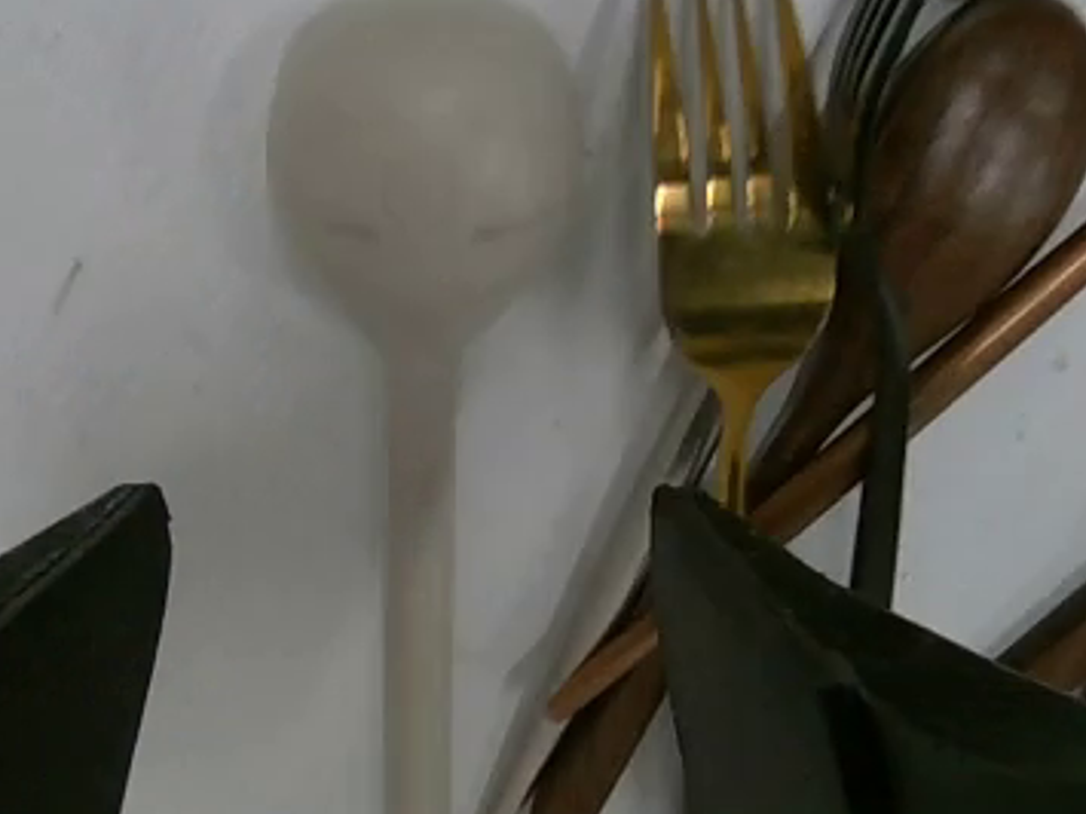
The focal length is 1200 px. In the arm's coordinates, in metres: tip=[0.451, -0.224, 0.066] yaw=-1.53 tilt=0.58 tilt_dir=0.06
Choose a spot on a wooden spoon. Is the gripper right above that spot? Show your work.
Wooden spoon: pixel (983, 151)
Spot straight below the gripper: (414, 398)
Gap right in the picture: about 0.082 m
Gap up in the picture: about 0.041 m
Picture right, in the arm's axes = (cos(yaw), sin(yaw)) = (cos(-1.53), sin(-1.53)) = (0.041, -0.999)
Picture up, in the arm's axes = (-sin(yaw), cos(yaw)) = (0.999, 0.041)
Move = gap right * picture right + gap up * picture up = 0.082 * (0.041, -0.999) + 0.041 * (0.999, 0.041) = (0.044, -0.080) m
New position = tip + move = (0.451, -0.224) + (0.044, -0.080) = (0.495, -0.304) m
Distance to move = sqrt(0.044^2 + (-0.080)^2) = 0.091 m
Lined up (within 0.02 m)? 0.091 >= 0.02, so no
